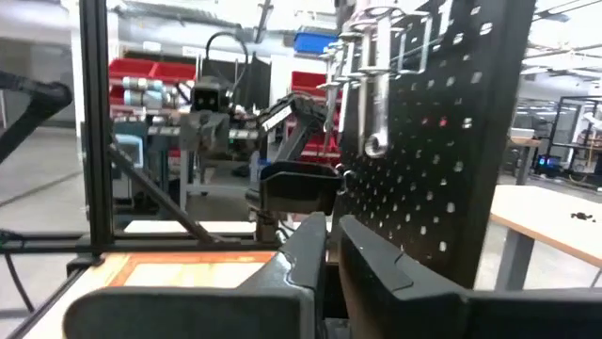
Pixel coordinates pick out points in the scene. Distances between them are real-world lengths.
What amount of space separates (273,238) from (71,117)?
220.11 inches

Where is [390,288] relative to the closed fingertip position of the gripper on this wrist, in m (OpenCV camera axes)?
(0.006, 0.004, -0.051)

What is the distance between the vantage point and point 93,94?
59.0 centimetres

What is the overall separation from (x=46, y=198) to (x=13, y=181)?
2.606ft

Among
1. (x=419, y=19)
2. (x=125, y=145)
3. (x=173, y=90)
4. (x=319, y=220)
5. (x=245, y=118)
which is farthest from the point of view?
(x=173, y=90)

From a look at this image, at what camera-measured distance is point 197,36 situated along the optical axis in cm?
468.3

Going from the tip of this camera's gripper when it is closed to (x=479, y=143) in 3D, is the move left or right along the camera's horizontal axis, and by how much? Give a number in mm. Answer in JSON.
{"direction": "right", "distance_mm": 87}

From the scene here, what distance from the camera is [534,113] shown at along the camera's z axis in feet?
15.656

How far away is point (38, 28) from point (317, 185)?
5.675 m

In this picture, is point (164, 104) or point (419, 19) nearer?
point (419, 19)

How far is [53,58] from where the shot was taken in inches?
170.08

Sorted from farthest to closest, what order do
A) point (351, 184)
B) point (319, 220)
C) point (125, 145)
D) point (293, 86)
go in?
point (293, 86) → point (125, 145) → point (351, 184) → point (319, 220)

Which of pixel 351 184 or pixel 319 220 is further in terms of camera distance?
pixel 351 184

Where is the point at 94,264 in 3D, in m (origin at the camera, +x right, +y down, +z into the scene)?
(-0.418, 0.188, 0.603)

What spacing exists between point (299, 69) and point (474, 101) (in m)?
3.578

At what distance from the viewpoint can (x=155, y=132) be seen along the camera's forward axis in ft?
1.610

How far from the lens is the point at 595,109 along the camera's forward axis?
175.95 inches

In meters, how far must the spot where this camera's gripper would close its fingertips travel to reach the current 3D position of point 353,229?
0.021

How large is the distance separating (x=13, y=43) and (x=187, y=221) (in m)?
5.370

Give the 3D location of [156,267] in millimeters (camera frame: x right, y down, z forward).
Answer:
(-297, 198, 613)

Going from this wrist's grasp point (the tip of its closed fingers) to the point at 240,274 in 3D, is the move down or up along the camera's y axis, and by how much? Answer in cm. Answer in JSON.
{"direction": "down", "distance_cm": 19.3}

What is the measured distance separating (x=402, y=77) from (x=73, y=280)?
0.651m

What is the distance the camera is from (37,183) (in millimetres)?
3346

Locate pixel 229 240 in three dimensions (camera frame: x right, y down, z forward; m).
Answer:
(-0.170, 0.164, 0.707)

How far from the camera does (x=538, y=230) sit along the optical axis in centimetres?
97.0

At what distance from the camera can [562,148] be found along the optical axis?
4.724 m
